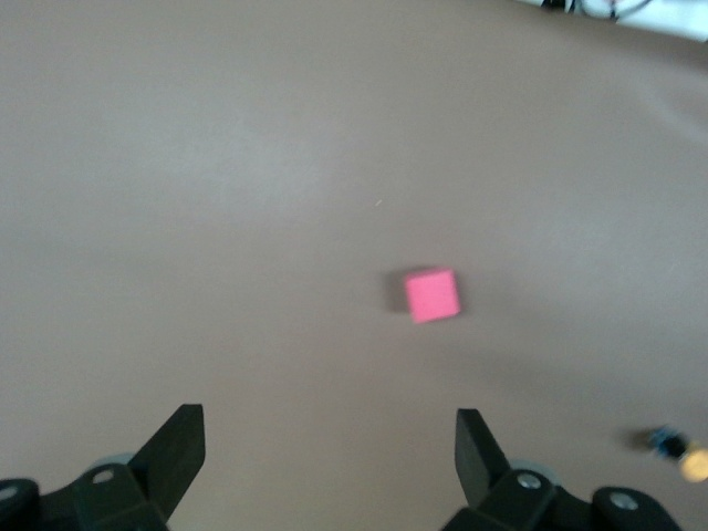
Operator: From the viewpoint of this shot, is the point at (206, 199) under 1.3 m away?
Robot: Yes
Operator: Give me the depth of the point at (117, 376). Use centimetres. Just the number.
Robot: 66.8
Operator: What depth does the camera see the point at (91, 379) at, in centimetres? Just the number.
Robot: 67.1
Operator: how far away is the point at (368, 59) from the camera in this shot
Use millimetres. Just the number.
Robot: 603
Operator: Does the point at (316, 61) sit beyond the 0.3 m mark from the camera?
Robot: Yes
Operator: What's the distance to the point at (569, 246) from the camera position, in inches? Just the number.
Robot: 24.3
